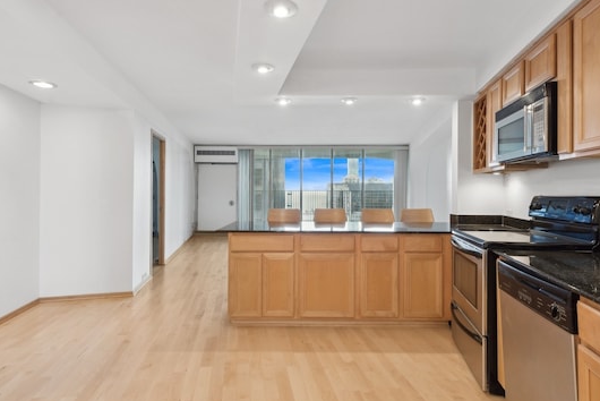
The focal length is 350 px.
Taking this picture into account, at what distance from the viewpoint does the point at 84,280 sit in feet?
12.3

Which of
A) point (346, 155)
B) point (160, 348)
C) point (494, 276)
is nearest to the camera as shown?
point (494, 276)

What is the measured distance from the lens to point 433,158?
704 cm

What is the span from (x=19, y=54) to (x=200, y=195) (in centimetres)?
652

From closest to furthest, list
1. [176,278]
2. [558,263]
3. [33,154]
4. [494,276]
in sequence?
[558,263]
[494,276]
[33,154]
[176,278]

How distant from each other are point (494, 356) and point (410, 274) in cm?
105

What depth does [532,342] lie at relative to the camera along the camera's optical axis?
1696 millimetres

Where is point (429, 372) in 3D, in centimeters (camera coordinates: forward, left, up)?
(247, -88, -117)

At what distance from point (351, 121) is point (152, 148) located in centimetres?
316

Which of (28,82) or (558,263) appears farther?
(28,82)

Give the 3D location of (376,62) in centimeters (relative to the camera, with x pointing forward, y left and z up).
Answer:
(322, -71, 129)

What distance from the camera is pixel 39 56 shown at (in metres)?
2.29

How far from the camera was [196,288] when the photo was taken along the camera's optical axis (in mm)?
4250

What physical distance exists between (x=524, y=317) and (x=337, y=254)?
1.60 metres

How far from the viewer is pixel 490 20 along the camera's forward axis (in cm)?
245

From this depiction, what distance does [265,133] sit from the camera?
22.3 feet

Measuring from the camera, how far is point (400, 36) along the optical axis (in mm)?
2677

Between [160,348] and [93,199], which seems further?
[93,199]

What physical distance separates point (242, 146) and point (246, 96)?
4.70 metres

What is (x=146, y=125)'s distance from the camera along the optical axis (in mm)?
4290

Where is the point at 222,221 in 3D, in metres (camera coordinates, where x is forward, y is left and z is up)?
(8.76, 1.98, -0.52)

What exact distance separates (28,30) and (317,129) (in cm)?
491

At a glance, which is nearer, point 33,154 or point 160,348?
point 160,348
